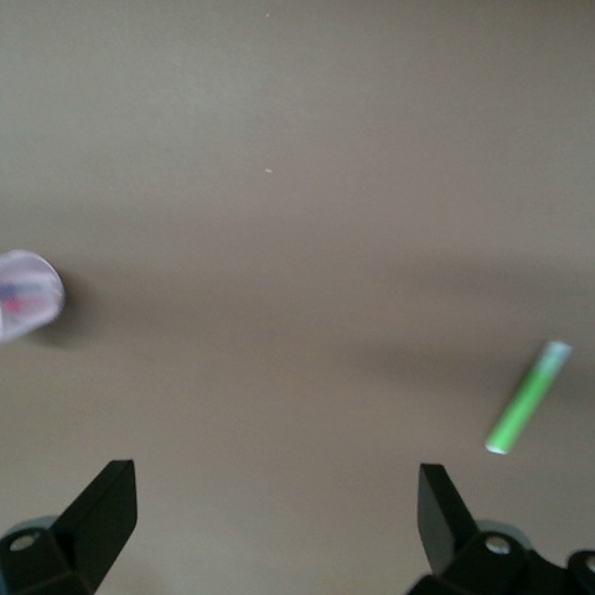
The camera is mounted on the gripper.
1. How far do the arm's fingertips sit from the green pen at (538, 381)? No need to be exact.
392 millimeters
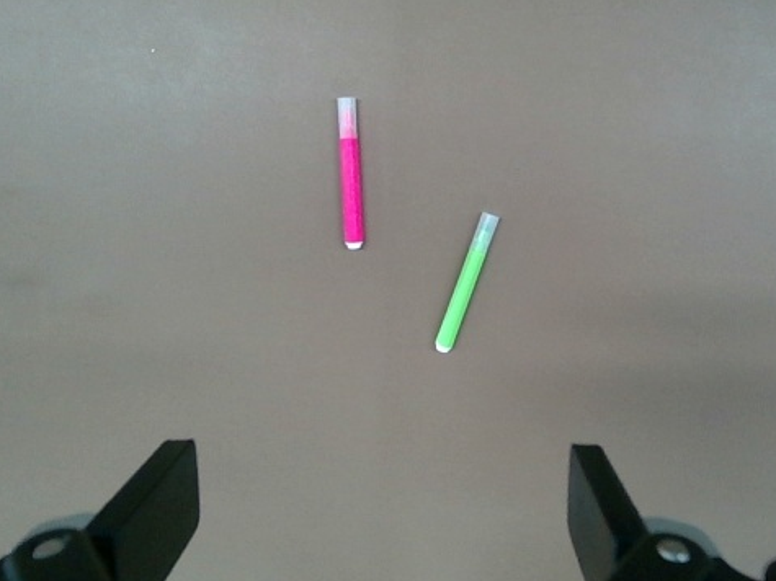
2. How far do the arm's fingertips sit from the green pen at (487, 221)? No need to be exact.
404 millimeters
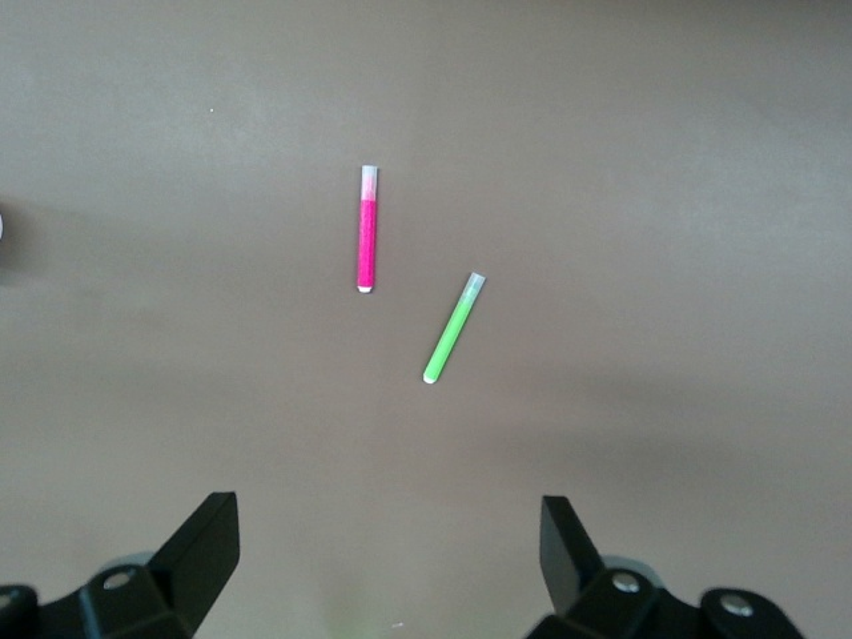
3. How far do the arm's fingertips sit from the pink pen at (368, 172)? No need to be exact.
438 millimeters
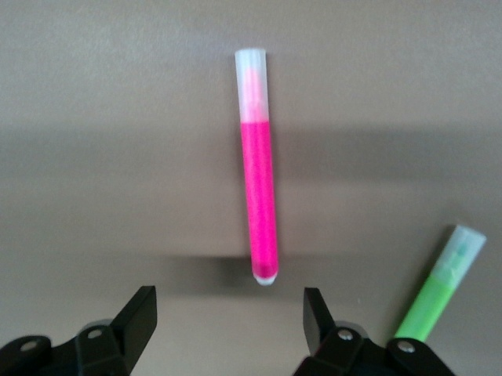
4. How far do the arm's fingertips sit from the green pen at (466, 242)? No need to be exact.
139 millimeters
